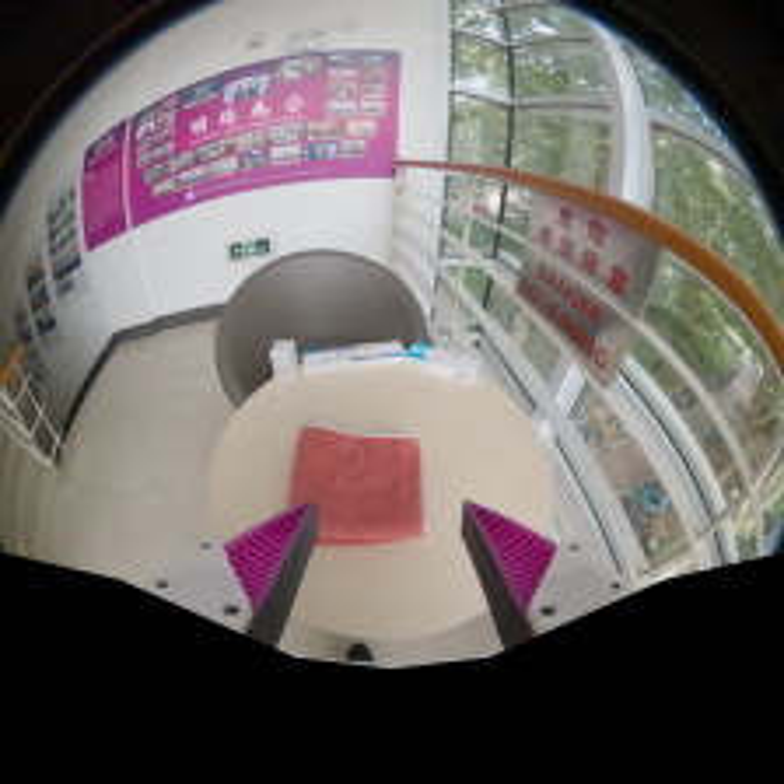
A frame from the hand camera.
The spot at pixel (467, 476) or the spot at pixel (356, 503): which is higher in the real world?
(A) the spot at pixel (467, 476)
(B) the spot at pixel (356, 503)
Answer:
B
